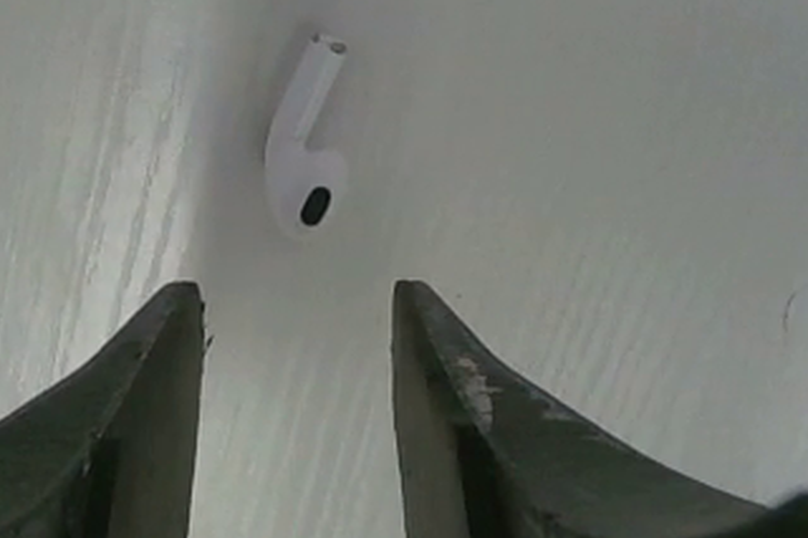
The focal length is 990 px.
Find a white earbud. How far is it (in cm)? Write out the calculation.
Pixel: (306, 183)
Endpoints: (306, 46), (306, 236)
Size in pixels = 236 - 46 = 190 px
Actual size: about 3.2 cm
Depth = focal length * actual size / size in pixels = 990 * 3.2 / 190 = 16.7 cm
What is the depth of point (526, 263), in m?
0.168
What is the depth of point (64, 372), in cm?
17.5
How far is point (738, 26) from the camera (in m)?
0.159
